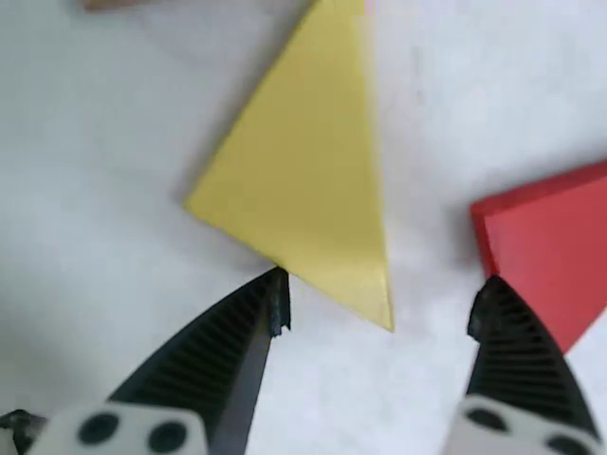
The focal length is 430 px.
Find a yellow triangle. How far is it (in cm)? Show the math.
Pixel: (303, 180)
Edge pixels: (196, 178), (376, 163)
Apparent span = sqrt((376 - 196)^2 + (178 - 163)^2) = 181 px
True span: about 4.5 cm
Distance from the camera = focal length * true span / apparent span = 430 * 4.5 / 181 = 10.7 cm
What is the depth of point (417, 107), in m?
0.10
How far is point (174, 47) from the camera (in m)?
0.10
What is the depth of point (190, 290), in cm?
12.1
